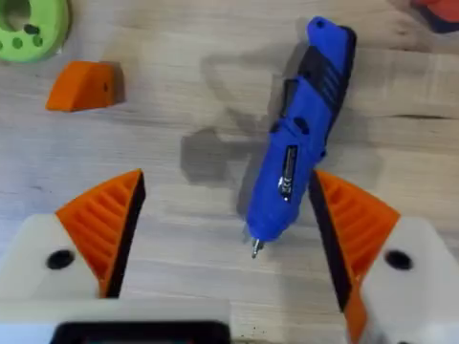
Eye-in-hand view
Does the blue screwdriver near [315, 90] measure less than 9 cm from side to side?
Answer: Yes
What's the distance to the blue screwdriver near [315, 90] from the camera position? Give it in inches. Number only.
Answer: 11.6
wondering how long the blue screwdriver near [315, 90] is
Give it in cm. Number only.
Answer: 21.4
